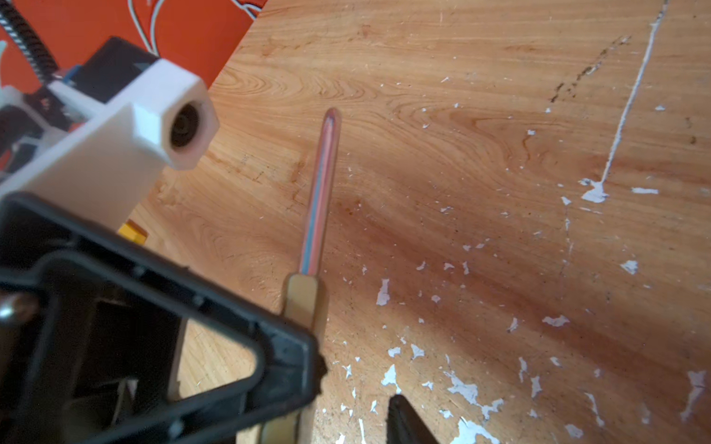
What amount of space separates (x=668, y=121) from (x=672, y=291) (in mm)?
96

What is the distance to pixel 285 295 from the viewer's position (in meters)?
0.082

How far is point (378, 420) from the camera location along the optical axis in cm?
20.3

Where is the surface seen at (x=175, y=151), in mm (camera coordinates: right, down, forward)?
(-77, -28, 125)

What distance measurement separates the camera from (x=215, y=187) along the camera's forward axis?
40.1 cm

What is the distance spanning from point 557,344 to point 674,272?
6.3 cm

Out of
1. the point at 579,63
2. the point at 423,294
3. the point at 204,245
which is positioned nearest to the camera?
the point at 423,294

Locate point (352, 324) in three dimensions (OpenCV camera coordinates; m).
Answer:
(-0.004, 0.073, 0.238)

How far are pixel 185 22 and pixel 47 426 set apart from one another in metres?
0.638

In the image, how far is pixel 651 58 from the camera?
0.755 ft

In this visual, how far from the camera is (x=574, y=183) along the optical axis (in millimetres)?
217

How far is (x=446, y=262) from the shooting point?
0.750ft

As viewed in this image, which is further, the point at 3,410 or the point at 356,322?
the point at 356,322

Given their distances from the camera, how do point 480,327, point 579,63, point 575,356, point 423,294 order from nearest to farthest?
point 575,356 < point 480,327 < point 423,294 < point 579,63

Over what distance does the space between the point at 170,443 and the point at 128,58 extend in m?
0.132

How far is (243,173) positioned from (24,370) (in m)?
0.348

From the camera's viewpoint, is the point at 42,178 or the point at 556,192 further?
the point at 556,192

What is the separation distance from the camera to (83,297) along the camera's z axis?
6.9 centimetres

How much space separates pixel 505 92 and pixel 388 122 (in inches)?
3.75

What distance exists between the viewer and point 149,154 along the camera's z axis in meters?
0.122

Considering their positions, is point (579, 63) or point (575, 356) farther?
point (579, 63)

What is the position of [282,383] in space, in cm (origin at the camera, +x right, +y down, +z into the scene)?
(-1.6, 3.4, 6.7)

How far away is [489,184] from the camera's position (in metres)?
0.240
